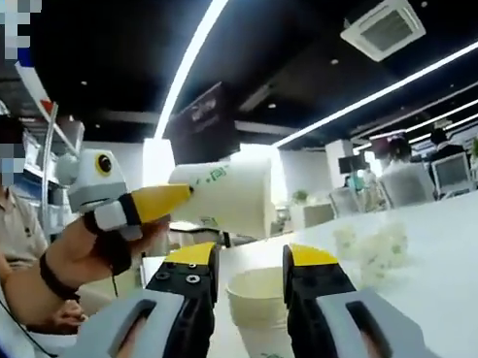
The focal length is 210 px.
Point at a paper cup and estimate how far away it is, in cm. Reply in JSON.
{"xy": [230, 200], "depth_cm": 14.6}
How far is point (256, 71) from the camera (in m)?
3.103
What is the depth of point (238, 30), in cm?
227.4
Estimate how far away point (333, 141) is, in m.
6.238
